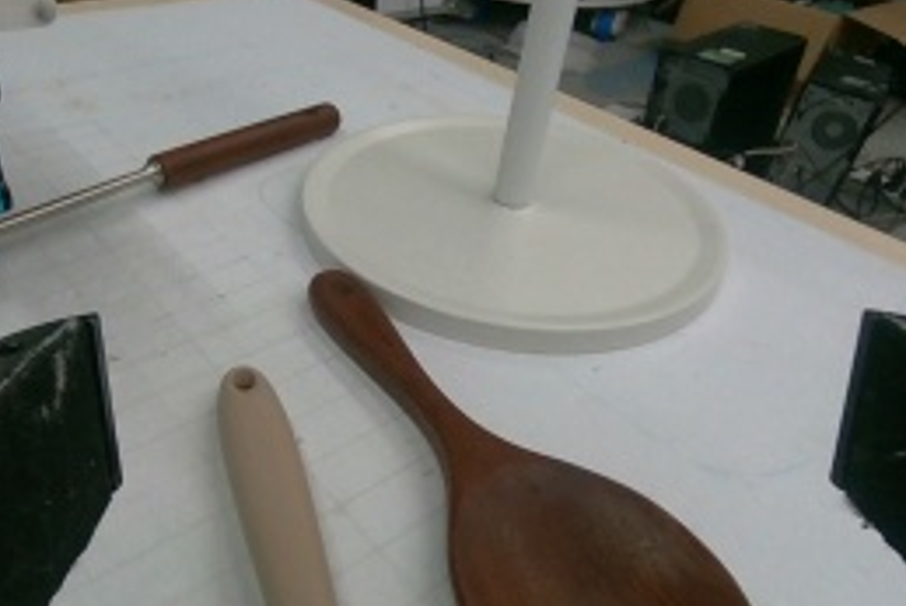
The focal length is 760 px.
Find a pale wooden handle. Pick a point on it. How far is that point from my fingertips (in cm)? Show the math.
Where the fingertips would meet: pixel (453, 354), depth ~ 11.2 cm
Pale wooden handle: pixel (260, 450), depth ~ 23.2 cm
Ahead = object depth - fingertip depth = 23.2 - 11.2 = 12.0 cm
Right of the fingertips ~ -4.9 cm
Down from the fingertips ~ 3.6 cm
Distance = sqrt(ahead**2 + right**2 + down**2) = sqrt(12.0**2 + (-4.9)**2 + 3.6**2) = 13.5 cm
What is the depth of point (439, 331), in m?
0.305
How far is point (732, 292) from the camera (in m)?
0.346
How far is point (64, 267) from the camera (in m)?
0.326
